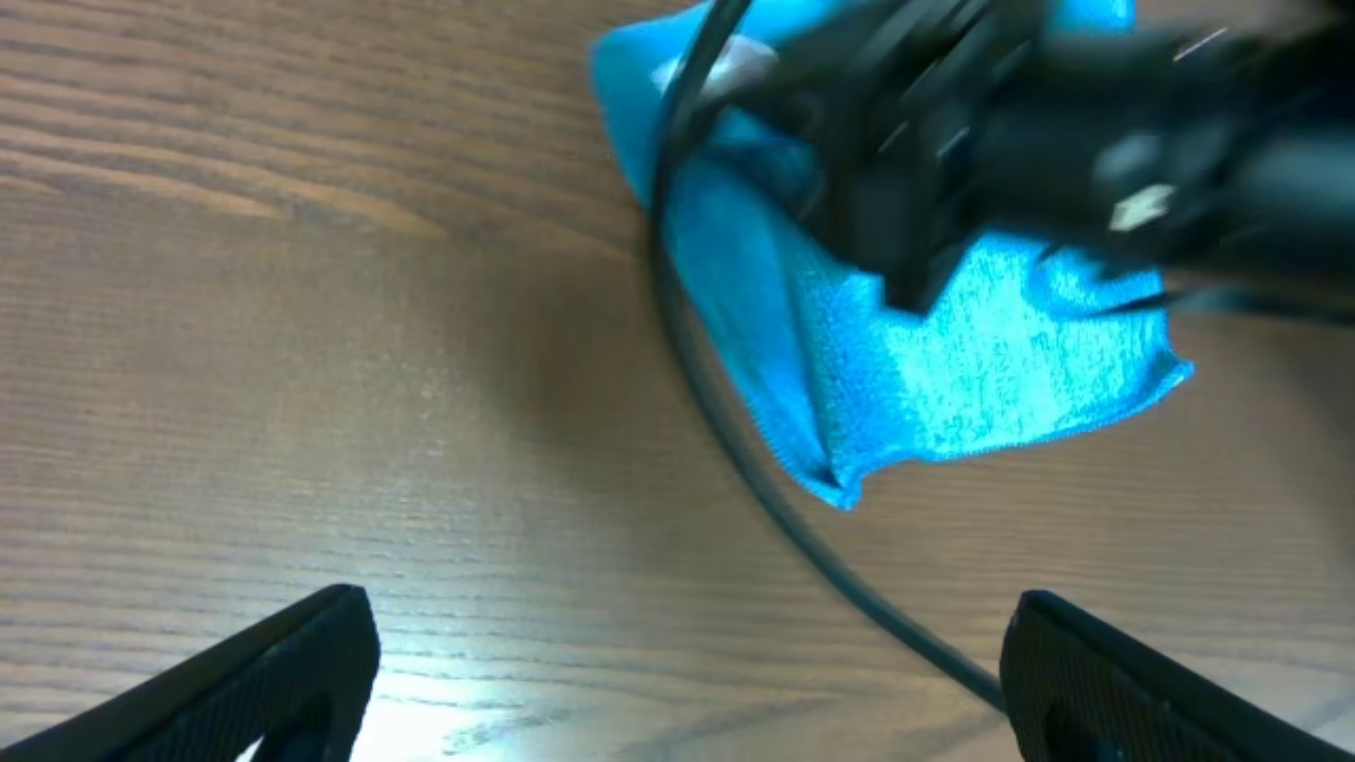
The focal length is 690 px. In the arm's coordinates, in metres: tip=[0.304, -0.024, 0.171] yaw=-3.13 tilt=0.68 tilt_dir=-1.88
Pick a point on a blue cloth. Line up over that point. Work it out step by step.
Blue cloth: at (877, 388)
Going straight down, the gripper lands at: (568, 548)
Gap right in the picture ≈ 0.131 m
Gap up in the picture ≈ 0.068 m
Picture right, in the arm's axes = (cos(yaw), sin(yaw)) = (cos(-3.13), sin(-3.13)) = (-1.000, -0.012)
Picture up, in the arm's axes = (-sin(yaw), cos(yaw)) = (0.012, -1.000)
Move = gap right * picture right + gap up * picture up = 0.131 * (-1.000, -0.012) + 0.068 * (0.012, -1.000) = (-0.130, -0.070) m
Goal = tip + move = (0.304, -0.024) + (-0.130, -0.070) = (0.174, -0.094) m
Distance to move = sqrt((-0.130)^2 + (-0.070)^2) = 0.148 m
Lined up before moving (within 0.02 m)? 0.148 >= 0.02, so no
